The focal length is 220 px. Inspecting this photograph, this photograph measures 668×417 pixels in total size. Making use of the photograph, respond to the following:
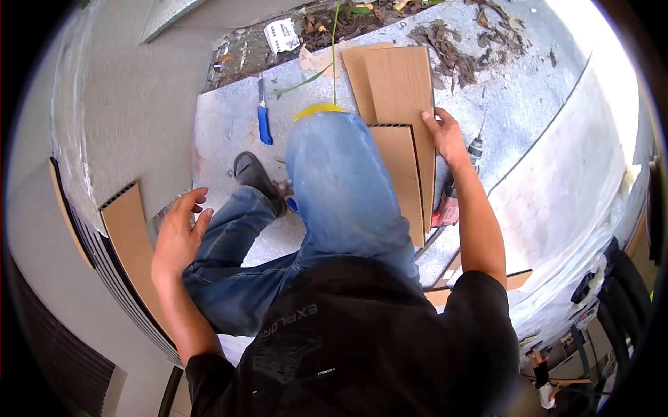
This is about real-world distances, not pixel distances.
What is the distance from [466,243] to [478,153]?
1.115 feet

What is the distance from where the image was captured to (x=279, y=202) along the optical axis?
0.73 metres

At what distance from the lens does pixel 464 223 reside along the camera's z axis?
0.37 meters

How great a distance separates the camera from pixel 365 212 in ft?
1.22

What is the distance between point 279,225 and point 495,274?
0.74 m

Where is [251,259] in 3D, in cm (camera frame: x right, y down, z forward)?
(-39.6, 22.8, 93.6)

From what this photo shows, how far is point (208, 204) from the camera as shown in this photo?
787 mm

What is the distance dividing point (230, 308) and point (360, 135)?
42.7cm

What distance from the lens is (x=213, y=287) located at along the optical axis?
363 mm

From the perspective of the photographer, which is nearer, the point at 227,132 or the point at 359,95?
the point at 359,95

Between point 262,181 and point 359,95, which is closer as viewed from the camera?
point 359,95

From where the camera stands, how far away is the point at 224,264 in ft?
1.46

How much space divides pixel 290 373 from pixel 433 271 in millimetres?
919

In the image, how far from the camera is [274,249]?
904mm

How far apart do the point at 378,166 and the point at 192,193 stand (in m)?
0.33

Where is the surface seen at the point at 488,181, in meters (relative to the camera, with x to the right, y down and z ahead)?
(0.583, -0.111, 0.670)

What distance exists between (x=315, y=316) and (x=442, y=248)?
78.6cm

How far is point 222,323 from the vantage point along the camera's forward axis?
35.0cm

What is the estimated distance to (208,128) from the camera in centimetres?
63.3

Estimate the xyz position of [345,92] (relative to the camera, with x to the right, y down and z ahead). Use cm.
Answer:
(2.6, -34.3, 55.9)
